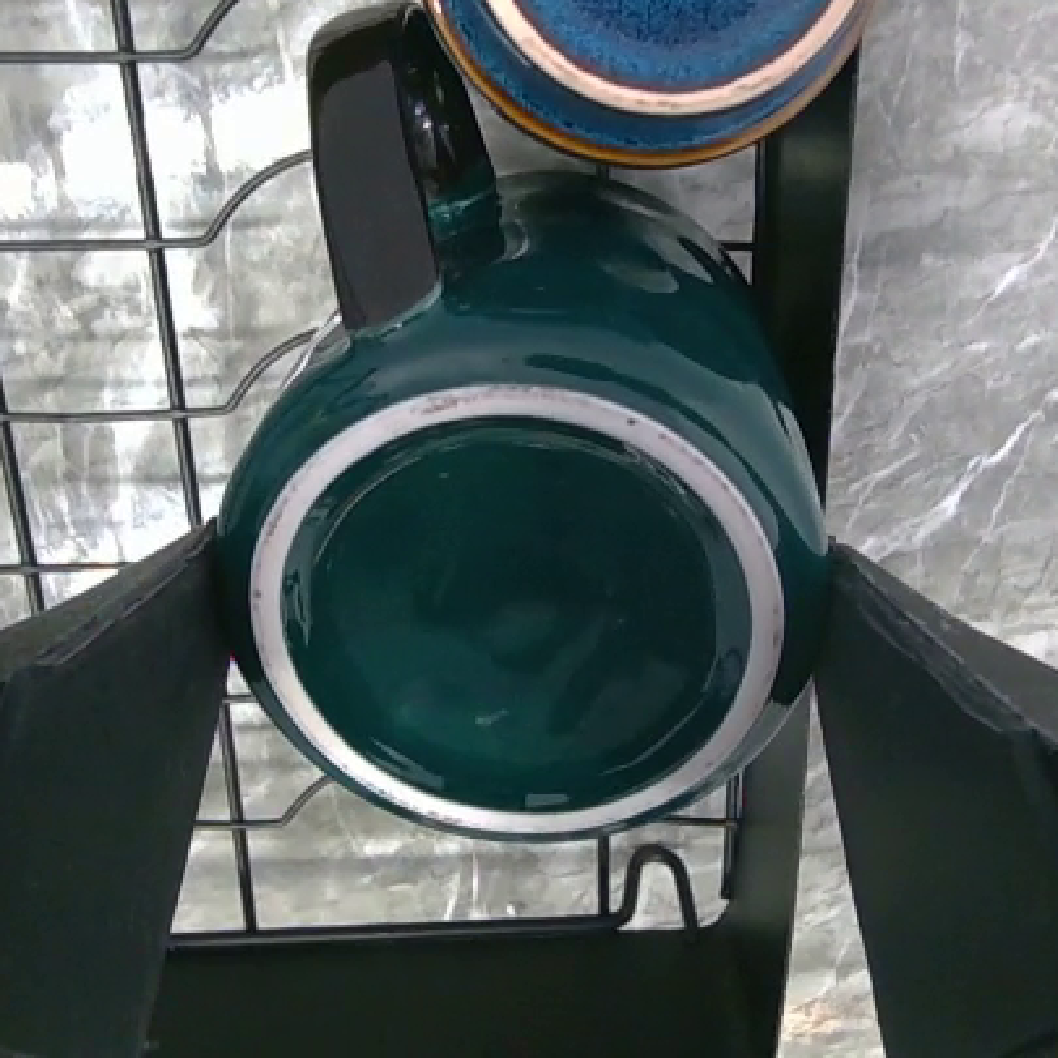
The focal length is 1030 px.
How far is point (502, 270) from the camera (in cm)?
12.7
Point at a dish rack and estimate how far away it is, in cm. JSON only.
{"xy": [693, 847], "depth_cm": 28.7}
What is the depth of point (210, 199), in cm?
22.5
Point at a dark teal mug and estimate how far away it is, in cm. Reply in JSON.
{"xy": [526, 521], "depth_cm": 12.5}
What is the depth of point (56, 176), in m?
0.222
